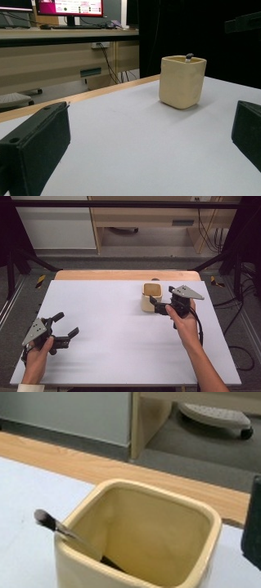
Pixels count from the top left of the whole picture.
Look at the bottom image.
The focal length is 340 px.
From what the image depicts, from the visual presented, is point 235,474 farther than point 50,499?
Yes

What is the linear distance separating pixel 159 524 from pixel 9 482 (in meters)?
0.246

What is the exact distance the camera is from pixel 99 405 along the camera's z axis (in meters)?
1.541

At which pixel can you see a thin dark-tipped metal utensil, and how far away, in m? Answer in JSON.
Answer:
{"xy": [67, 533], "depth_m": 0.188}

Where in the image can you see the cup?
[136, 570]

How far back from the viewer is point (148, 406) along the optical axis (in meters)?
1.641

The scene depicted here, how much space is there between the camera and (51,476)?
42.9 cm

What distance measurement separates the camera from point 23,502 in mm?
382

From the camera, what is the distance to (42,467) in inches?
18.89

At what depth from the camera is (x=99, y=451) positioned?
1.679m

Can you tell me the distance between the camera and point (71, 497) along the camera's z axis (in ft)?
1.294

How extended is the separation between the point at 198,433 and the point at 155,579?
1.700m

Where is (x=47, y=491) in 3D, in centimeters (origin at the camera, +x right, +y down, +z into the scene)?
(-10.2, 0.2, 40.1)

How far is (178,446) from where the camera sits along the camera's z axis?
5.779ft

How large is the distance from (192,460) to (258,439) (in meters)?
0.432

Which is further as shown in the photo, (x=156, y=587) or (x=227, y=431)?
(x=227, y=431)

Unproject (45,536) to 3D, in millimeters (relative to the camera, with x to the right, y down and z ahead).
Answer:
(-87, 48, 340)

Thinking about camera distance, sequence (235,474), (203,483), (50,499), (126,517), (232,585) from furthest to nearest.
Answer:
(235,474) → (203,483) → (50,499) → (232,585) → (126,517)
